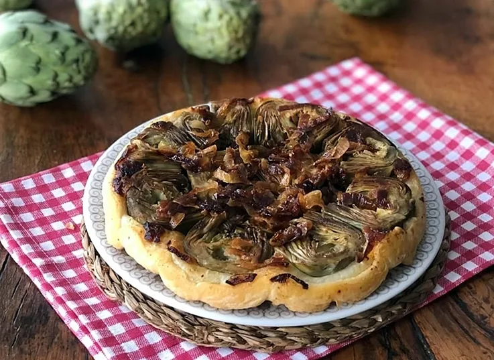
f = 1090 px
Counting whichever dimension is longest, which is bigger, the artichoke heart seen at (228, 245) or the golden pastry crust? Answer in JSON. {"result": "golden pastry crust"}
Give the true size of the artichoke tart along its longest axis. Answer in millimetres. Answer in JSON. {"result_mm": 246}
The white ceramic plate — real length (millimetres)? Answer in JSON. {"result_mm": 253}
